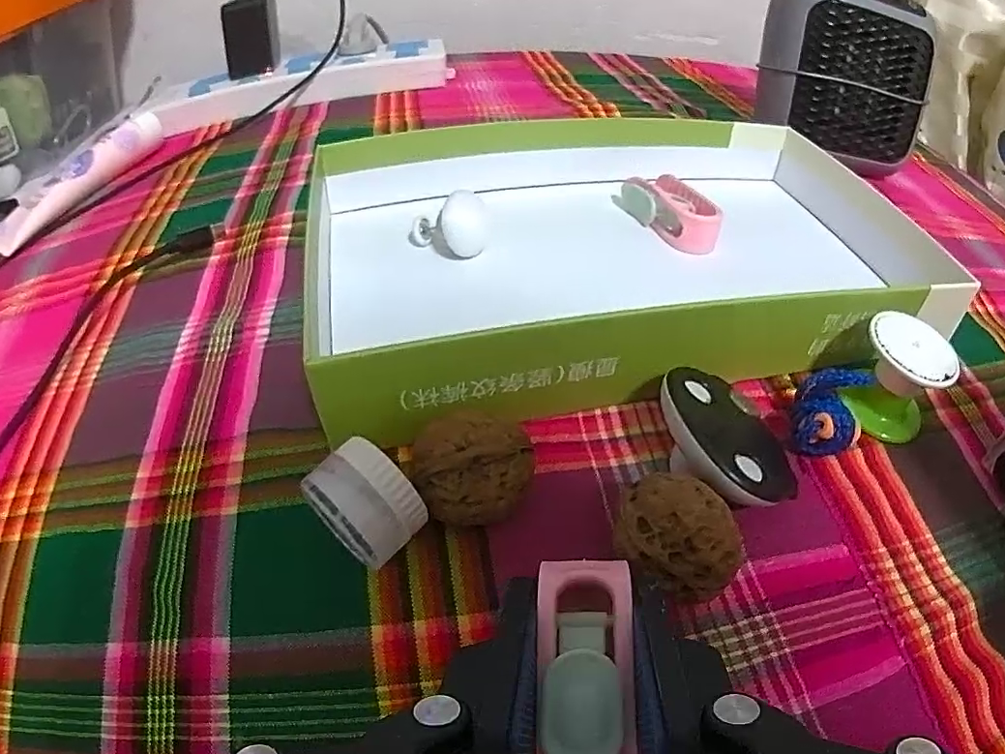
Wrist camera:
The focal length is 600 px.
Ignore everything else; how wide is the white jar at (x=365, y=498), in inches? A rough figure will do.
1

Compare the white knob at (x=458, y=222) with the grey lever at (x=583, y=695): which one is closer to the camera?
grey lever

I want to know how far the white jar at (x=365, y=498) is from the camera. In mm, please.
120

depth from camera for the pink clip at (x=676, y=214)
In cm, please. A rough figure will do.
23

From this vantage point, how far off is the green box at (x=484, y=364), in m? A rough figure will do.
0.14

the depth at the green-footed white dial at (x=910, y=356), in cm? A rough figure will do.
16

